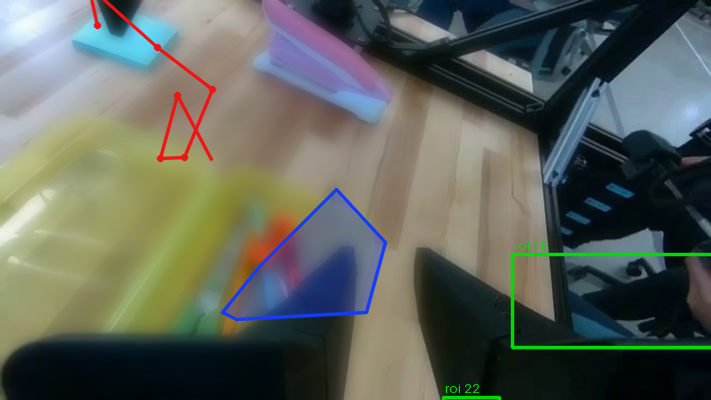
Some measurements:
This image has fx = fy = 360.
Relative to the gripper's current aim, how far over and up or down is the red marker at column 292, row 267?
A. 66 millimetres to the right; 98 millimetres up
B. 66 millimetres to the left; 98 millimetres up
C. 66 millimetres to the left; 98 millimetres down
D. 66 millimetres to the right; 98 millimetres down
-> C. 66 millimetres to the left; 98 millimetres down
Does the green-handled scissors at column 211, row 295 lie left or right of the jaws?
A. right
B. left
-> B. left
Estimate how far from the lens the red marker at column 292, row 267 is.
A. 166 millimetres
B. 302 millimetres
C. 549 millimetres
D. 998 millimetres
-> B. 302 millimetres
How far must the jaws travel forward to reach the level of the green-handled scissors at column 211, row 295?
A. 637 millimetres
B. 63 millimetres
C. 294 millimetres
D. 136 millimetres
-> D. 136 millimetres
